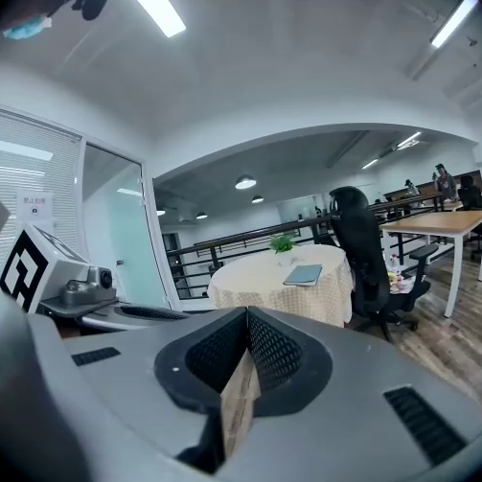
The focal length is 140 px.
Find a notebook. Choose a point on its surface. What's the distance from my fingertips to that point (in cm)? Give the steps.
Where the fingertips would meet: pixel (238, 304), depth ≈ 10.7 cm
Notebook: pixel (305, 275), depth ≈ 64.6 cm
Ahead = object depth - fingertip depth = 64.6 - 10.7 = 53.9 cm
Right of the fingertips ≈ 28.0 cm
Down from the fingertips ≈ 13.4 cm
Distance = √(ahead² + right² + down²) = √(53.9² + 28.0² + 13.4²) = 62.2 cm
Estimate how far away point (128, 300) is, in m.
1.82
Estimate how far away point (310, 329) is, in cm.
6.8
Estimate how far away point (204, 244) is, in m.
1.90
